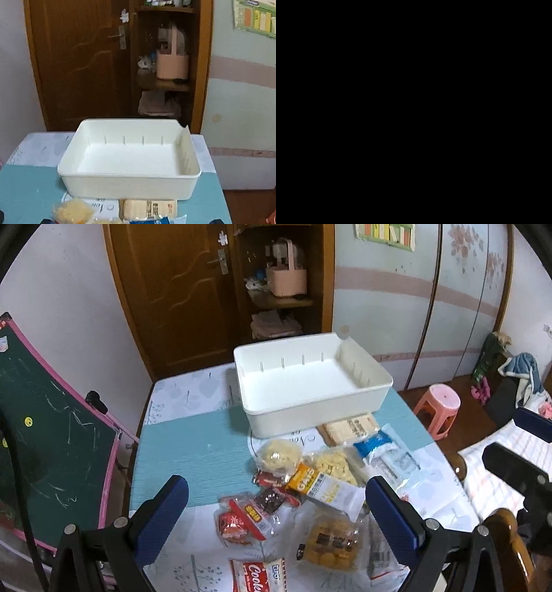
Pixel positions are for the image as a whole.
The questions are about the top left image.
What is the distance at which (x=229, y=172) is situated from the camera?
119.5 centimetres

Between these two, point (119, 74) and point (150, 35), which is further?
point (119, 74)

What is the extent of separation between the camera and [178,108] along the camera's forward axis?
1.339m

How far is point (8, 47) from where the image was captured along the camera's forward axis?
124.7 centimetres

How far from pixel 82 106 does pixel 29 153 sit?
3.887 feet

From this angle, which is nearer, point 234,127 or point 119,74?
point 234,127

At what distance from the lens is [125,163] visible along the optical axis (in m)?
0.559

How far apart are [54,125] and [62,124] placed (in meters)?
0.095

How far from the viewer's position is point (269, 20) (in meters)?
0.787

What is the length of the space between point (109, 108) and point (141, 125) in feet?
3.888

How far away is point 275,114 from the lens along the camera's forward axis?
99.7cm

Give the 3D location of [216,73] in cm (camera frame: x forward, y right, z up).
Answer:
(94.1, 37.5, 20.6)

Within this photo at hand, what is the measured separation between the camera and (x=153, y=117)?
1.360 m

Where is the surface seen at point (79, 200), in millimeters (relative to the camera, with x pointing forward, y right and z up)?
(393, -126, -185)

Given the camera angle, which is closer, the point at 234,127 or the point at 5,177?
the point at 5,177

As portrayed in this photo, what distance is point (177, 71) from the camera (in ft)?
3.638

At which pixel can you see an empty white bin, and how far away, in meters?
(128, 158), 0.576 meters

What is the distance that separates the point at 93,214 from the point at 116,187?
3.12 inches
